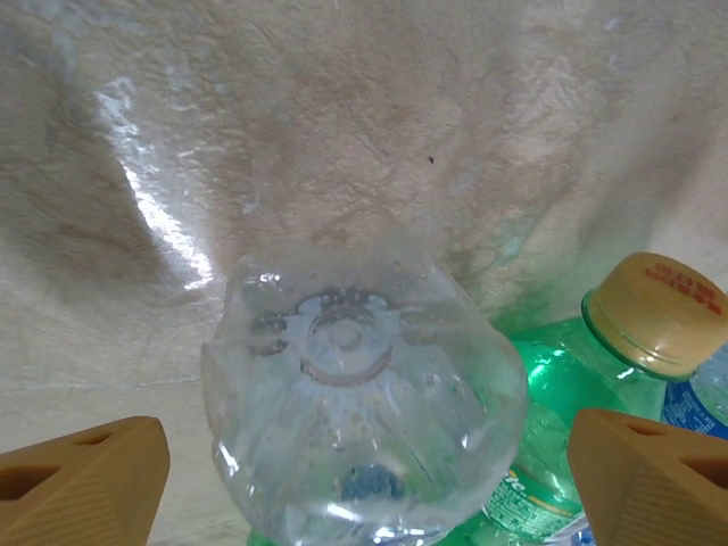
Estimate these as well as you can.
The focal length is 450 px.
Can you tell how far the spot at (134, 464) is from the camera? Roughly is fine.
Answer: 83 mm.
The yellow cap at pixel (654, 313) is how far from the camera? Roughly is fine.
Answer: 108 mm.
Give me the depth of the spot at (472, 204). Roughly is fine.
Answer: 112 mm.
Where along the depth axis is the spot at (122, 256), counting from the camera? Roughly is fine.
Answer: 93 mm.
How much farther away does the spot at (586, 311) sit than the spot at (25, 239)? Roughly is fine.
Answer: 40 mm.
